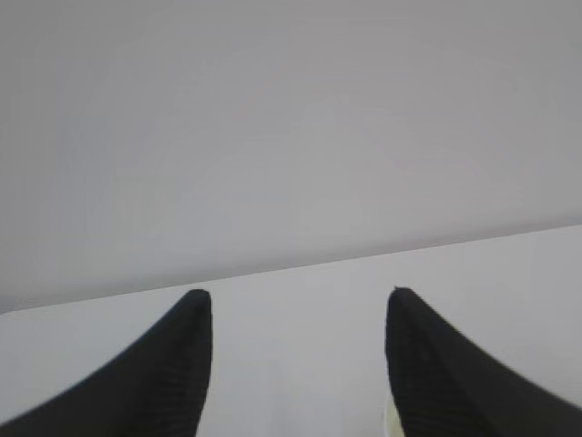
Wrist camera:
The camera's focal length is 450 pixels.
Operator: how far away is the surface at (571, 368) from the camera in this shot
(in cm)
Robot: 38.4 centimetres.
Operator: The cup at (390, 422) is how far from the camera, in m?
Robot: 0.266 metres.
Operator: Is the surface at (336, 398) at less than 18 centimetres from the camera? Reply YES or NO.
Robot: NO.
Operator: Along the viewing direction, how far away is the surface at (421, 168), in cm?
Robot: 51.3 centimetres.
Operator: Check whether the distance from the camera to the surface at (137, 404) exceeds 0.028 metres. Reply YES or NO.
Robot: YES.
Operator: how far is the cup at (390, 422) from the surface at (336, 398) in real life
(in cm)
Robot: 12.2 centimetres.
